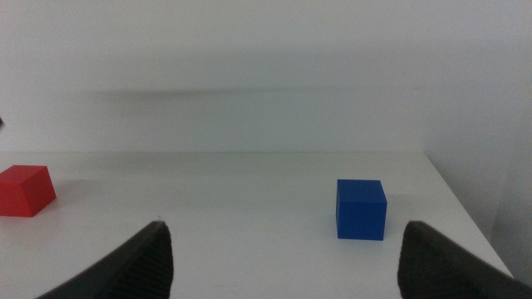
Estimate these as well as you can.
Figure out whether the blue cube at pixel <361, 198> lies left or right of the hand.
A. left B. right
B
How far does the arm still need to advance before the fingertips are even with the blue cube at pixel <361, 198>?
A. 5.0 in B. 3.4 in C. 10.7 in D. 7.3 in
C
